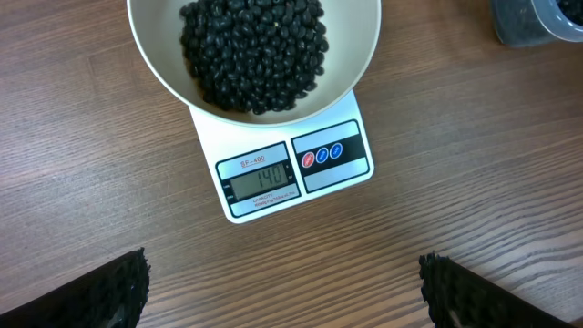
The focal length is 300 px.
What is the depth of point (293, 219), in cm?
30.2
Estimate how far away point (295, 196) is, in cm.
28.5
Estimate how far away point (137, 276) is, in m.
0.09
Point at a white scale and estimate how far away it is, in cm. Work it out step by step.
Pixel: (278, 167)
Edges: (209, 168), (360, 118)
Apparent size = sqrt((360 - 209)**2 + (168 - 118)**2) = 159 px
True size ~ 15.2 cm
Distance = focal length * true size / apparent size = 300 * 15.2 / 159 = 28.7 cm
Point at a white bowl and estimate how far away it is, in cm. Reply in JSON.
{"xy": [351, 19], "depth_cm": 23.6}
